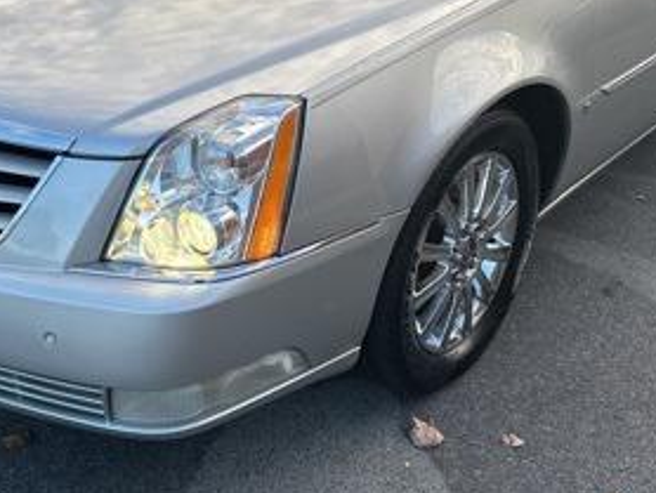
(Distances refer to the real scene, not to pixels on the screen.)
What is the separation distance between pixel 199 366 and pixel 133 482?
60 centimetres

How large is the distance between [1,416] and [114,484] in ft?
1.31

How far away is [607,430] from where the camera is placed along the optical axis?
3084 millimetres

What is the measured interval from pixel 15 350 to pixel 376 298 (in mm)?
821

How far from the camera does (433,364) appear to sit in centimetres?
306

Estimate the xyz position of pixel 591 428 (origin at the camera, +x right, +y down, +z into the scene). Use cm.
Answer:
(66, 45, 309)

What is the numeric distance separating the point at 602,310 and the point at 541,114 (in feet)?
2.36

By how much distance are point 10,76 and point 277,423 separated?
1133 millimetres

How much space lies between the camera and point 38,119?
2.28m

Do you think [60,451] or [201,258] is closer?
[201,258]

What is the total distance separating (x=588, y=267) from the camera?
12.8 ft

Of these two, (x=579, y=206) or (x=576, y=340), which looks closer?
(x=576, y=340)

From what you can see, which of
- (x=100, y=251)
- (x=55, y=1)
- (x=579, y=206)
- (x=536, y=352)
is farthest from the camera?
(x=579, y=206)

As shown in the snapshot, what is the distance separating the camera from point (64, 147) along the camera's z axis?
2.25 meters

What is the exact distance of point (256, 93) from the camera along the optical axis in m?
2.36

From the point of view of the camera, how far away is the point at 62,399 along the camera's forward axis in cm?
238

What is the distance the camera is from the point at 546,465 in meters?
2.93

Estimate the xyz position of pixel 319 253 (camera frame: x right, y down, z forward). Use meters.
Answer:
(-0.02, 0.01, 2.45)

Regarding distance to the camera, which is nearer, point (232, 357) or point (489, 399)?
point (232, 357)

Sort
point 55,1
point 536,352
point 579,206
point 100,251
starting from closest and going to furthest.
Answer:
point 100,251 → point 55,1 → point 536,352 → point 579,206

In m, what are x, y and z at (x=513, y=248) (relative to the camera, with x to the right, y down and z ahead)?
(0.51, 0.00, 3.30)

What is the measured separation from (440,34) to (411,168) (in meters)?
0.34

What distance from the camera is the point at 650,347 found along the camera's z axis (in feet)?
11.4
